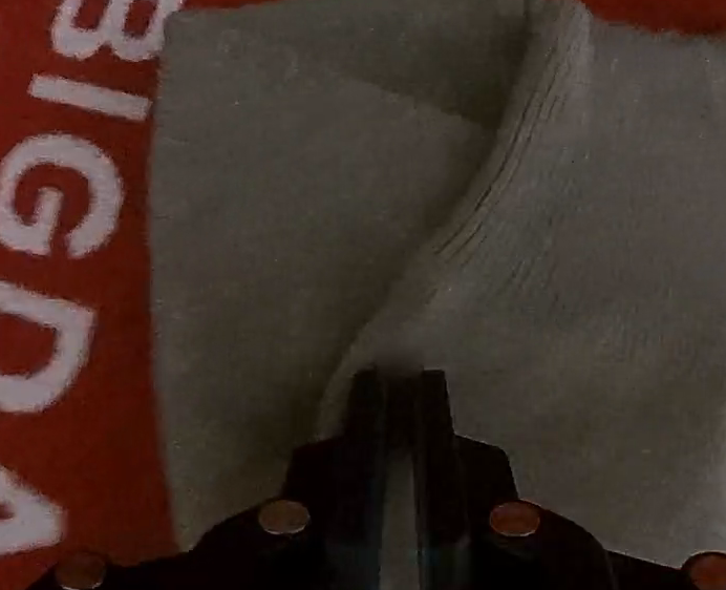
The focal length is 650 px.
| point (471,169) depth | 14.5 centimeters. |
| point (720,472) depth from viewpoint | 13.9 centimeters. |
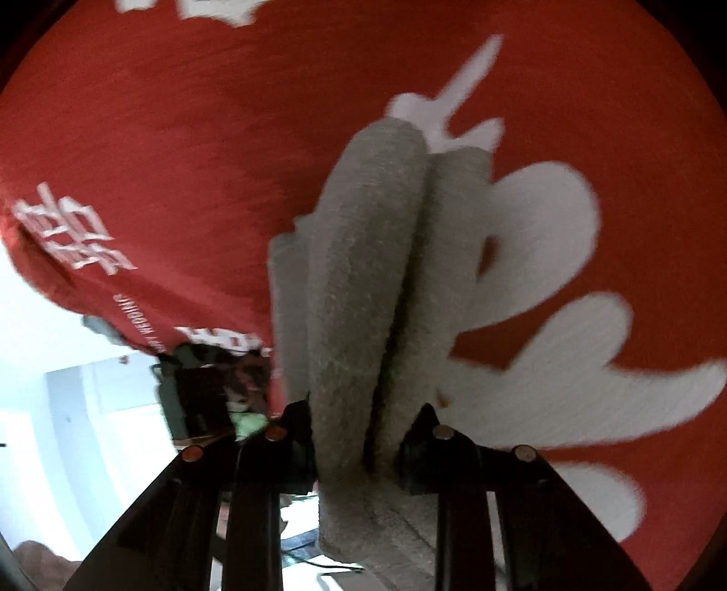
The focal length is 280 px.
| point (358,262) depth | 7.9 centimeters. |
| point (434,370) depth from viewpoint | 9.4 centimeters. |
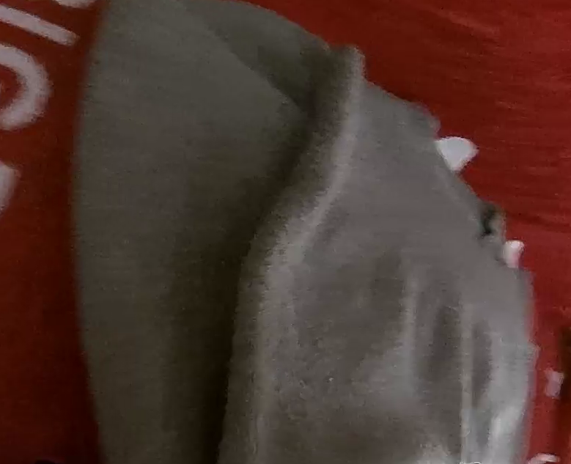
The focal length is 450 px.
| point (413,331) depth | 20.5 centimeters. |
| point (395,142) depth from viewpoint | 25.6 centimeters. |
